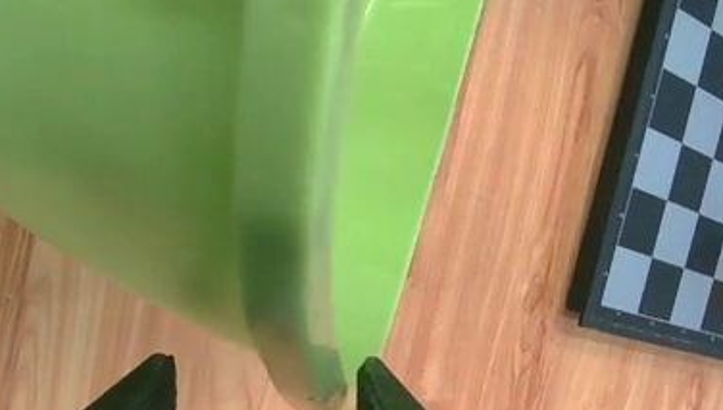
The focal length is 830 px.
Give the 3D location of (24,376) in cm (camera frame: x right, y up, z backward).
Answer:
(-13.4, -6.8, -31.4)

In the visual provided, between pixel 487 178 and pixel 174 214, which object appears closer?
pixel 174 214

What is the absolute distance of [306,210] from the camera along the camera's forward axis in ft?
0.280

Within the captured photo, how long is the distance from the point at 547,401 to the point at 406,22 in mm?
333

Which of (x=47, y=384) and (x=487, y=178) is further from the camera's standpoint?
(x=487, y=178)

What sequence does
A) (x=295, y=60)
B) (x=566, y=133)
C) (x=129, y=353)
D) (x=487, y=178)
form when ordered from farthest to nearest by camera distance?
1. (x=566, y=133)
2. (x=487, y=178)
3. (x=129, y=353)
4. (x=295, y=60)

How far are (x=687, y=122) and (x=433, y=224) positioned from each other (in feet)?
0.627

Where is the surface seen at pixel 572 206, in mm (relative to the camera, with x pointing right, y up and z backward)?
(123, -2, -499)

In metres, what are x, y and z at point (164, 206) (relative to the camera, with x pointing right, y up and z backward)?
(-0.023, 0.000, -0.093)

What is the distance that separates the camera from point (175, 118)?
0.277 feet

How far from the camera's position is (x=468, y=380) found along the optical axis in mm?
462

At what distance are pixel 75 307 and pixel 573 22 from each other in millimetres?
317

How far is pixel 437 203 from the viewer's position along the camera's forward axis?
0.435 m

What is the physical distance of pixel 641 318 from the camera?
51.7 centimetres

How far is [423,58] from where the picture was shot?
232mm

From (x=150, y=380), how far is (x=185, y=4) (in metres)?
0.071

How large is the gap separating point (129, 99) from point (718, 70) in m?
0.516

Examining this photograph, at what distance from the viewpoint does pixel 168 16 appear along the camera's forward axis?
0.078 meters

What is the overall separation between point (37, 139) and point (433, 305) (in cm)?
36.2

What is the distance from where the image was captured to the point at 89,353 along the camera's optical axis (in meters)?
0.330

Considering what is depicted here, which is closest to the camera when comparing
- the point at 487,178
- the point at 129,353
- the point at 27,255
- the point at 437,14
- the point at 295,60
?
the point at 295,60

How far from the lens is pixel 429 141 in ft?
0.738
